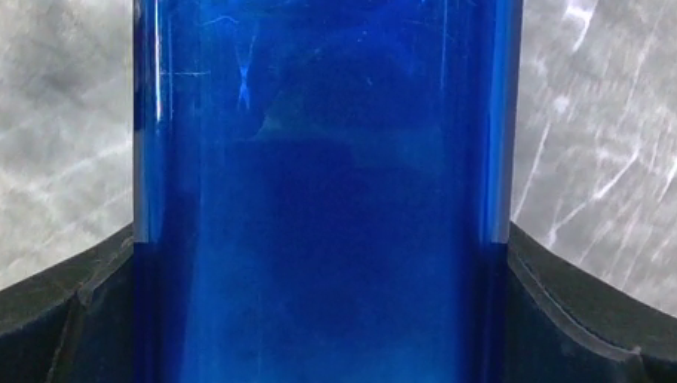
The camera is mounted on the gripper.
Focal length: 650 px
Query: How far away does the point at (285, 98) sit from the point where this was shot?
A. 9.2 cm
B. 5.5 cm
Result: A
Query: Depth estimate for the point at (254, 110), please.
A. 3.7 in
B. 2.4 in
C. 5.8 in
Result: A
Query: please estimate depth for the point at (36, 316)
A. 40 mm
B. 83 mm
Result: B
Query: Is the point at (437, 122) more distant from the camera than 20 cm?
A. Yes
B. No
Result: B
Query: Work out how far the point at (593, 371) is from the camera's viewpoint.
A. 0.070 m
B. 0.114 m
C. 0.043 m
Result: A
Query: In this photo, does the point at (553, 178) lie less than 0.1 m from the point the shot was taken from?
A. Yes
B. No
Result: B
